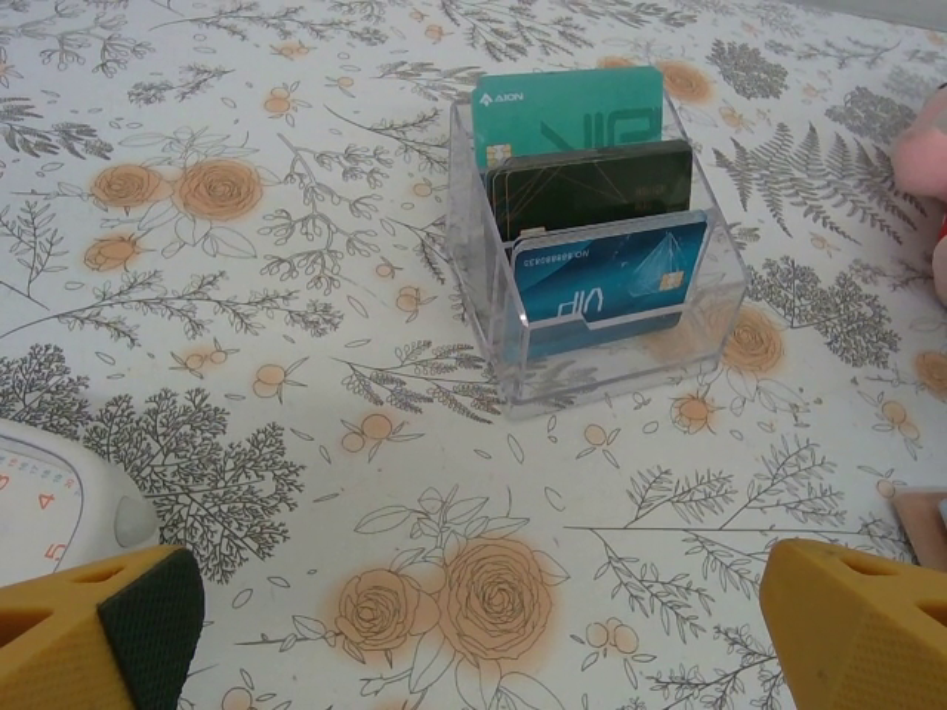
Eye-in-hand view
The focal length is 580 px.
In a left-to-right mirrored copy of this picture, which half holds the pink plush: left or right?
left
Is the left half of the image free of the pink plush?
yes
